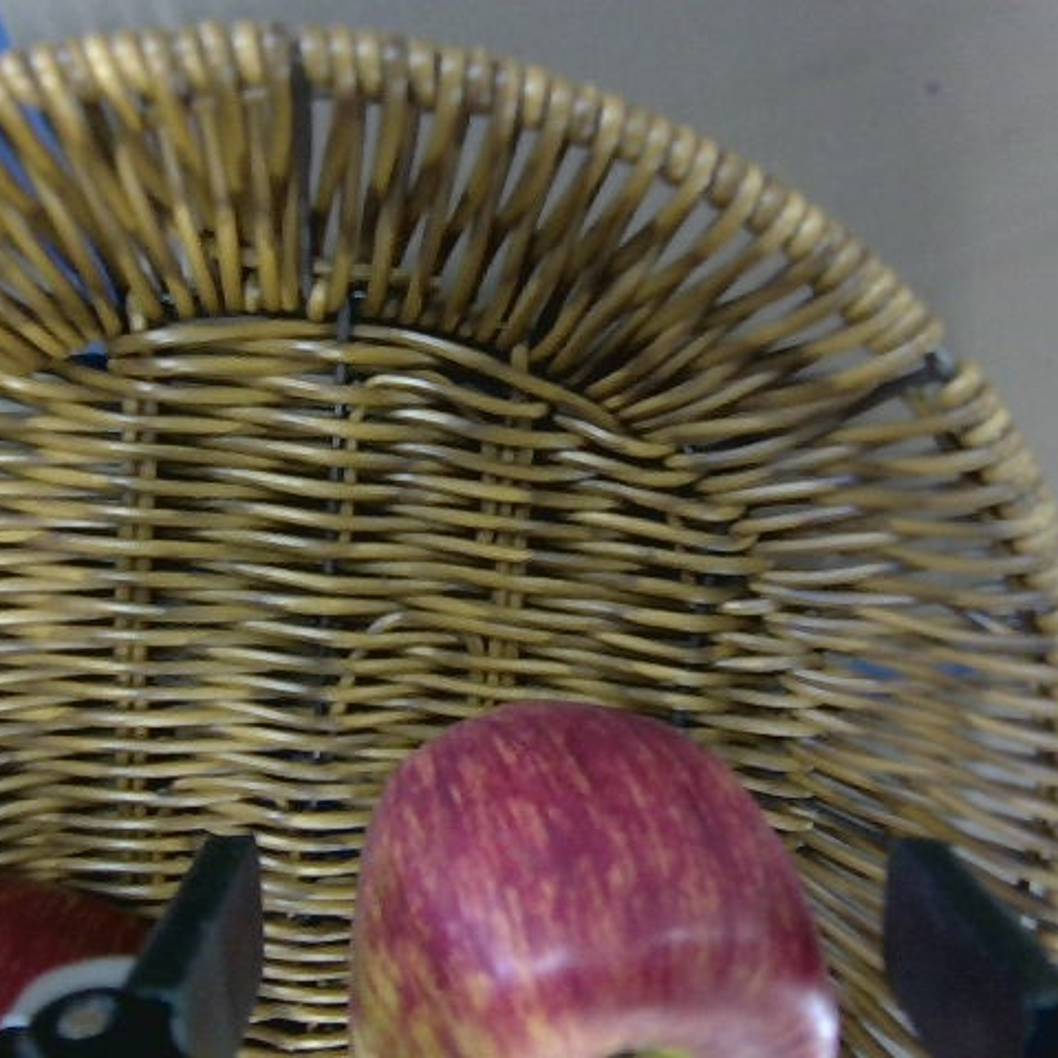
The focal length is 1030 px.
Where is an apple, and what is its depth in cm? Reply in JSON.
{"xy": [580, 891], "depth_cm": 13.9}
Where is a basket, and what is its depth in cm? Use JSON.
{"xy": [256, 402], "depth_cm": 17.7}
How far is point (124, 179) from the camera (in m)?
0.141
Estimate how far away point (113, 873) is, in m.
0.202
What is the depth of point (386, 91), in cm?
12.8
